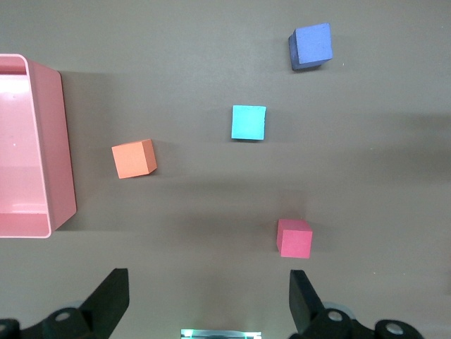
How wide should I open the fingers to get around the block located at (311, 42)? Measure in meters. about 0.072 m
I'd like the distance from the camera to the block located at (311, 42). Measure in meters. about 0.464 m
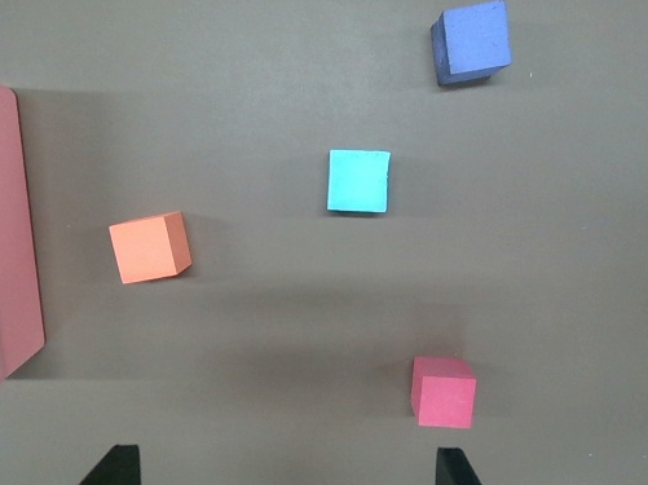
I'd like the distance from the camera to the block located at (471, 49). Measure in meters. about 0.470 m
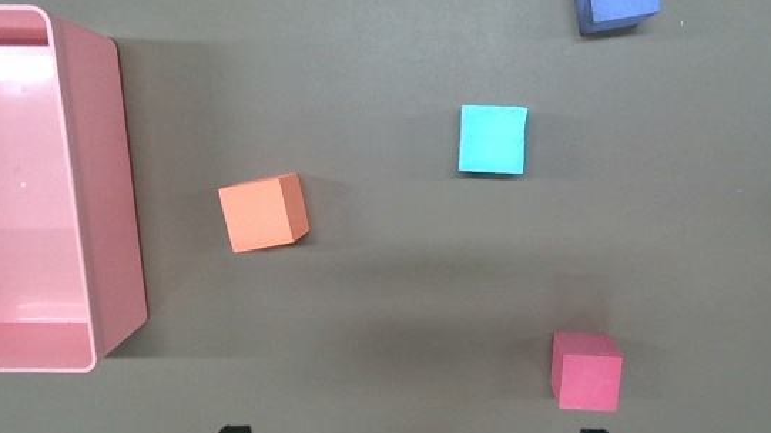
I'd like the distance from the camera to the block located at (264, 208). Measure in meters. about 0.510 m
